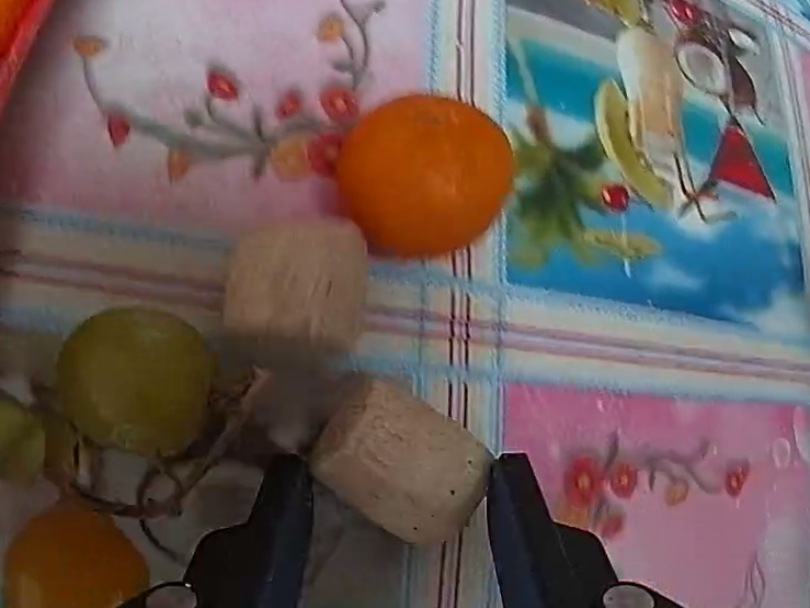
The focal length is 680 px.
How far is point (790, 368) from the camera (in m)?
0.191
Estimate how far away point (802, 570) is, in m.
0.177
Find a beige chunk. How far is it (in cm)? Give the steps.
Pixel: (390, 458)
Endpoints: (332, 419), (472, 510)
Apparent size = √((472 − 332)² + (510 − 419)²) = 167 px
True size ≈ 3.0 cm
Depth = focal length × true size ÷ apparent size = 680 × 3.0 ÷ 167 = 12.2 cm
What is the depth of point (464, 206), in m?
0.123
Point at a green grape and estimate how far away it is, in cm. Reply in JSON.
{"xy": [135, 373], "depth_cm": 10.5}
